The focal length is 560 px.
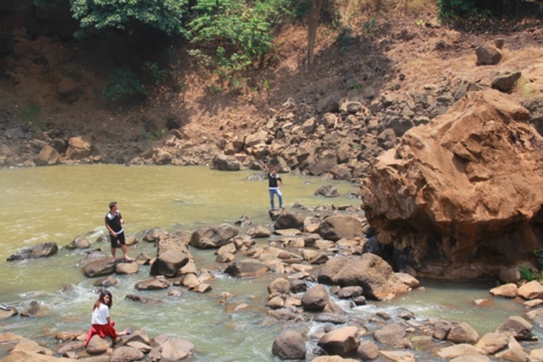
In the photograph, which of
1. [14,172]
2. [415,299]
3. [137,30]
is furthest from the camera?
[137,30]

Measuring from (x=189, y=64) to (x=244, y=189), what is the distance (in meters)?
16.0

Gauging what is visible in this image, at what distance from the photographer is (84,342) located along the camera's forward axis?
8562 mm

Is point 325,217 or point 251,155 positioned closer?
point 325,217

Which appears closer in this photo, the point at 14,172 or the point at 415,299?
the point at 415,299

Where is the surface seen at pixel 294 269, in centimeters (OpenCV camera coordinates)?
(49, 189, 1198)

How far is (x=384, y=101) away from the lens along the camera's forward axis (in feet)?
87.0

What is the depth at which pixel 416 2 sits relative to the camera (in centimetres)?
3306

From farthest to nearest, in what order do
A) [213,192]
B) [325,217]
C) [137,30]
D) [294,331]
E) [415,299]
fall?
1. [137,30]
2. [213,192]
3. [325,217]
4. [415,299]
5. [294,331]

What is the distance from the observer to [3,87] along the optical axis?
3328 cm

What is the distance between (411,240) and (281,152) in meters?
15.9

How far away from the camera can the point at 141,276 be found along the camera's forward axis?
11.9 meters

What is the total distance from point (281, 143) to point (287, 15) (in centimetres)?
1158

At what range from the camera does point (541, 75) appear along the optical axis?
22750 mm

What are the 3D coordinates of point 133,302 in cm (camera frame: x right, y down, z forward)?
(-255, 224, 1041)

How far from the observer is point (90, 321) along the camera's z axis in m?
9.55

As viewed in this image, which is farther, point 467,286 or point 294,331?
point 467,286

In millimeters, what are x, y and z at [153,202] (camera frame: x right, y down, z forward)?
(-4085, 737, 19406)

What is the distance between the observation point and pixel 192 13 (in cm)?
3641

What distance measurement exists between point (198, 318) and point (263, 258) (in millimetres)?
3451

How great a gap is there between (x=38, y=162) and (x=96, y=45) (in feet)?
35.2

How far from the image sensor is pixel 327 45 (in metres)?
34.2

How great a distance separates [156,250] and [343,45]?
2246cm
